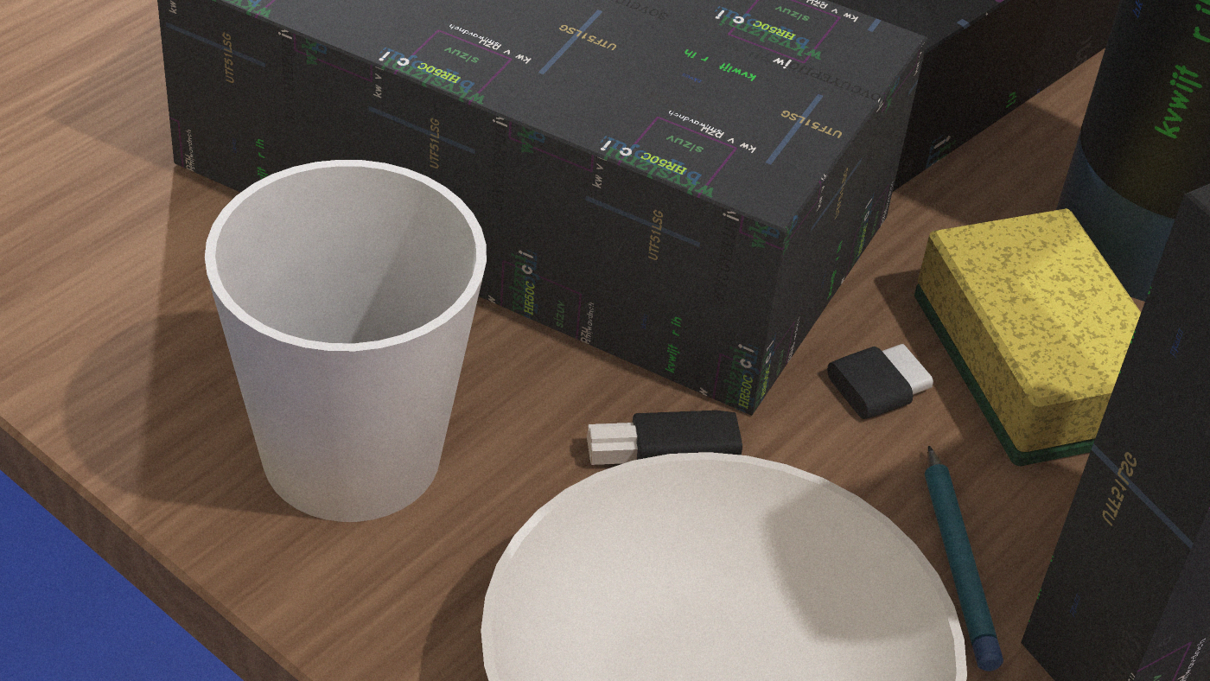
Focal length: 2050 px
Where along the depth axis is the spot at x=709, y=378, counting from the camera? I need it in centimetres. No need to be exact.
~68 centimetres
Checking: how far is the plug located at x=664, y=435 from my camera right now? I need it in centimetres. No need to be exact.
~66 centimetres
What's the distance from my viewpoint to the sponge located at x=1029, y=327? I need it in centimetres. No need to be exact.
~68 centimetres
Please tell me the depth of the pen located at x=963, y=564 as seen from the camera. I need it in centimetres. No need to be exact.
~63 centimetres
